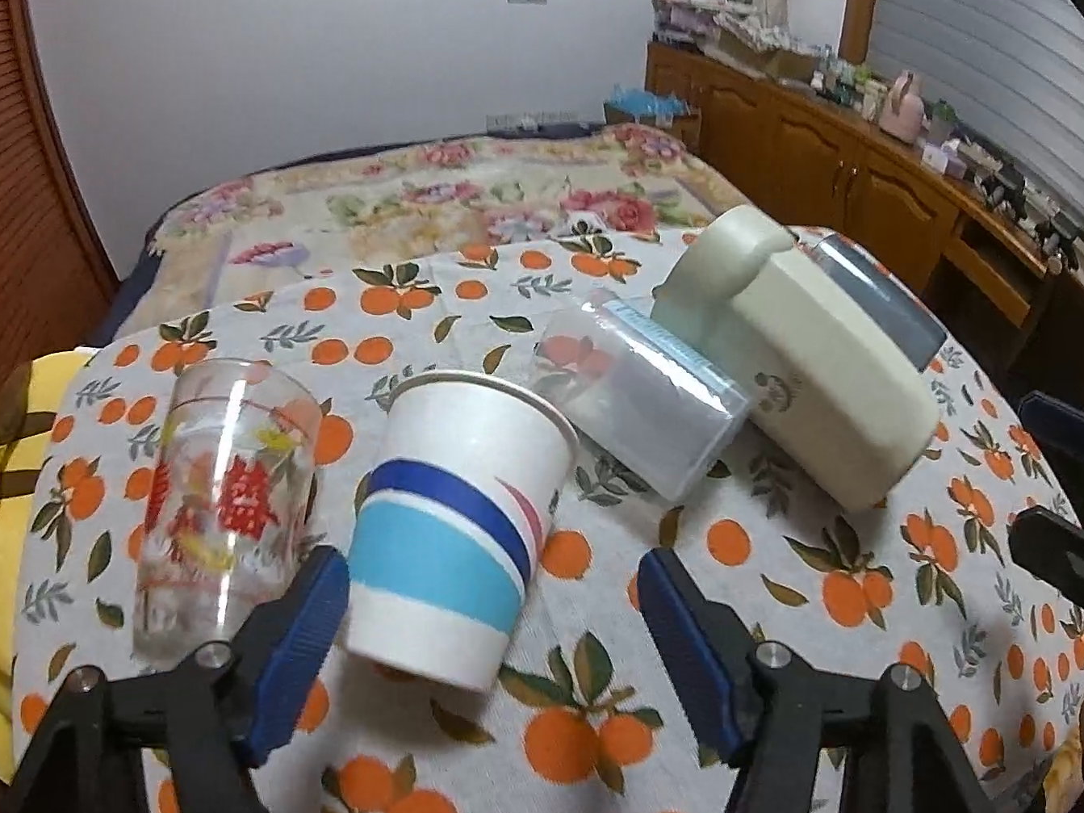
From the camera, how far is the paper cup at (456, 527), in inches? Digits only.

5.1

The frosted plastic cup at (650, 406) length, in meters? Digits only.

0.083

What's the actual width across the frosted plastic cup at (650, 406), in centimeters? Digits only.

5.3

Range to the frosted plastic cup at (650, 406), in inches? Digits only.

6.8

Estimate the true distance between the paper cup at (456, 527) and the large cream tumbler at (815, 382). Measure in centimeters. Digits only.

14.9

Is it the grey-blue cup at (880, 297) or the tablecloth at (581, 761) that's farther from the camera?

grey-blue cup

